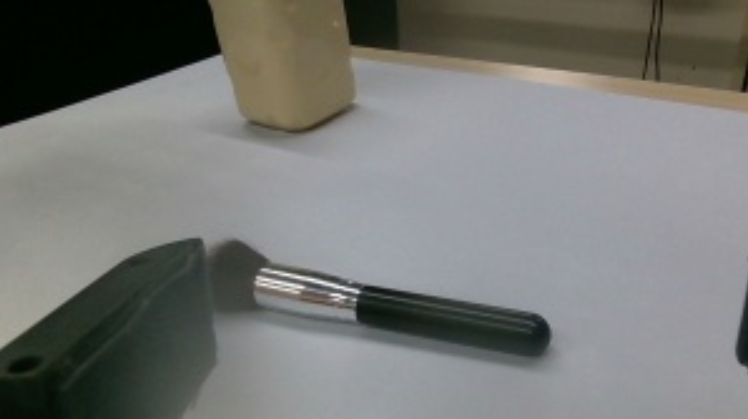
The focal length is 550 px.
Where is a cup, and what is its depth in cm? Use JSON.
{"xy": [277, 8], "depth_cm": 38.1}
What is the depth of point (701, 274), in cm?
24.7
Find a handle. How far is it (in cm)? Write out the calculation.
Pixel: (495, 327)
Opposite edges: (356, 305), (547, 337)
Apparent size = √((547 - 356)² + (337 - 305)²) = 194 px
Actual size ≈ 8.0 cm
Depth = focal length · actual size / apparent size = 550 · 8.0 / 194 = 22.7 cm
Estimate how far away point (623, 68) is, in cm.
147.5
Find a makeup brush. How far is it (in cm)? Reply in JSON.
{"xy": [254, 282], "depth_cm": 24.8}
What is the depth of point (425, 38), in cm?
177.9
